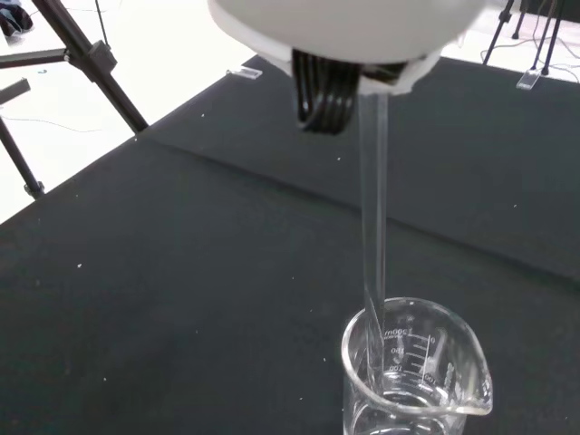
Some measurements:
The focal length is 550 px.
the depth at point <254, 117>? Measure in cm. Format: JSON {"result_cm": 64.9}
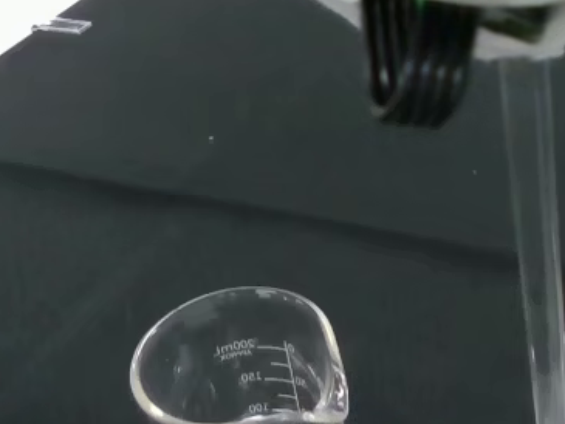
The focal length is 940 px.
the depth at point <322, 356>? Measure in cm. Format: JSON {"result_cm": 32.0}
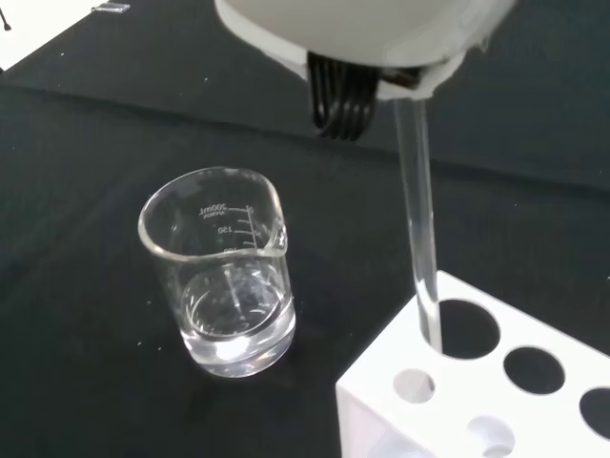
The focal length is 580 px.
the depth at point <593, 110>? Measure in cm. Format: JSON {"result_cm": 47.8}
